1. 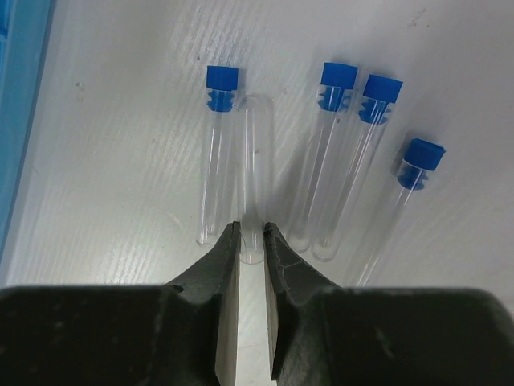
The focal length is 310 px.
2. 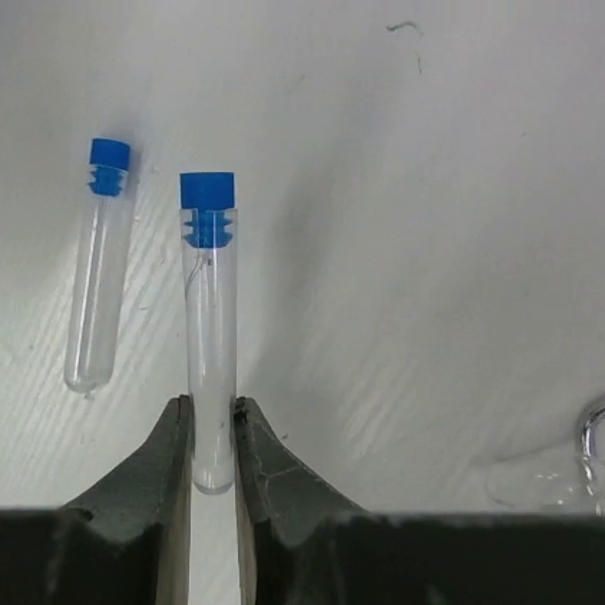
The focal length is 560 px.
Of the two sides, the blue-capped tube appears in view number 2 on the left.
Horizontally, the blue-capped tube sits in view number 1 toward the right.
